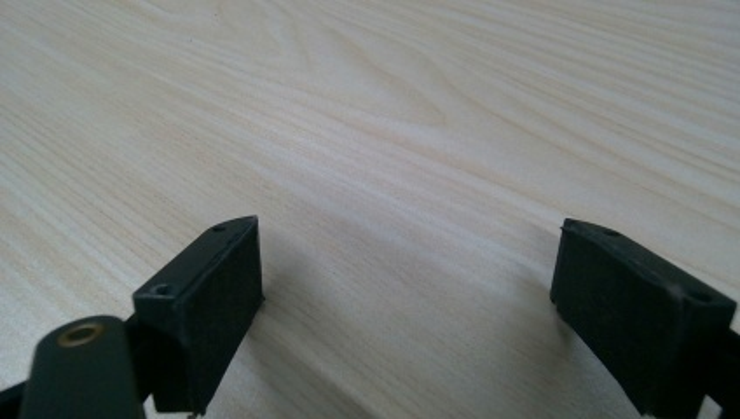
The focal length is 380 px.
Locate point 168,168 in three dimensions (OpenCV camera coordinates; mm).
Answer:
(-65, -13, 123)

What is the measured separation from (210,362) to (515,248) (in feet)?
0.275

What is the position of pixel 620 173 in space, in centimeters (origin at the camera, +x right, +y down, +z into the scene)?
(8.1, -1.1, 12.2)

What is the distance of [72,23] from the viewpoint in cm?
16.0

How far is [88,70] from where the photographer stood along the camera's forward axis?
14.6 cm

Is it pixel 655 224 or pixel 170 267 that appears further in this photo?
pixel 655 224

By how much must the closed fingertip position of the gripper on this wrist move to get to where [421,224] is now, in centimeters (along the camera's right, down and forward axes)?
(0.7, -0.2, 0.0)

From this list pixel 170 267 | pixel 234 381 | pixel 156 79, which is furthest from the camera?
pixel 156 79

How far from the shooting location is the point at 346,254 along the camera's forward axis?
0.355ft

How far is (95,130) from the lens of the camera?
0.431ft

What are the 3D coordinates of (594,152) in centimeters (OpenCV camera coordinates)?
(7.5, -1.9, 12.6)

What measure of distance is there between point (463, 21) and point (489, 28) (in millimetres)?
11

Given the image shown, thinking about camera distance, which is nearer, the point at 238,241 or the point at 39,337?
the point at 238,241

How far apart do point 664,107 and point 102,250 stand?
0.630 ft

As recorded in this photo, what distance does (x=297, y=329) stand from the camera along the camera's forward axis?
9.8 cm

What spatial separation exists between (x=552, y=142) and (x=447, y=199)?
1.74 inches

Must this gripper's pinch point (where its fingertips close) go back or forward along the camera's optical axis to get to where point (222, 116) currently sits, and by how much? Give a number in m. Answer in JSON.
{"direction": "forward", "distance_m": 0.022}

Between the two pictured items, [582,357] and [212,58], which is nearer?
[582,357]

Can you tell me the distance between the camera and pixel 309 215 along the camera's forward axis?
0.114 meters

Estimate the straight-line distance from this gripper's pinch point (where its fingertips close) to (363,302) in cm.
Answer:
2.4

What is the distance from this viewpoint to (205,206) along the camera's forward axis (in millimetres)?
116

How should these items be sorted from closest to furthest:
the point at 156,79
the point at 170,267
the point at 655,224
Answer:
1. the point at 170,267
2. the point at 655,224
3. the point at 156,79

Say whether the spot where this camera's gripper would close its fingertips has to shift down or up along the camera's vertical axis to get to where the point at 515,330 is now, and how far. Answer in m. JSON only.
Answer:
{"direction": "down", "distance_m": 0.025}

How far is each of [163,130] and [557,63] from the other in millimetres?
149

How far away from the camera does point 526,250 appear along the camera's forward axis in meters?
0.109

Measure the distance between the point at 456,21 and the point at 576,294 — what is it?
12.6 cm

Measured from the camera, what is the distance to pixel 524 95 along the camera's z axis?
0.139 metres
